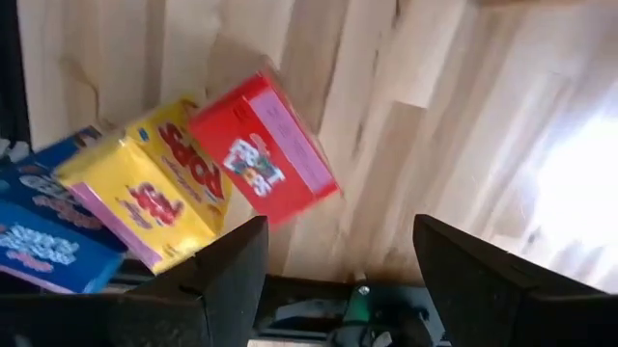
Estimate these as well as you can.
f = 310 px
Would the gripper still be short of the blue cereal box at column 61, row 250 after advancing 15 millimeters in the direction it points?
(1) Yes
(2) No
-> (1)
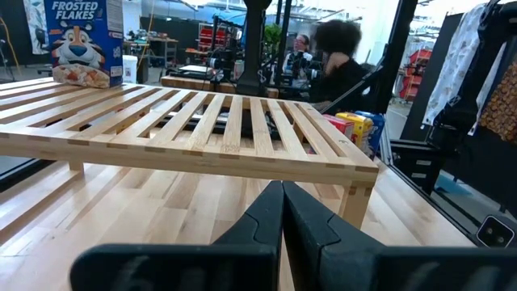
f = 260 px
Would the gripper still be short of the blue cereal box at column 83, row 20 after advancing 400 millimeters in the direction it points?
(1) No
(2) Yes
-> (1)
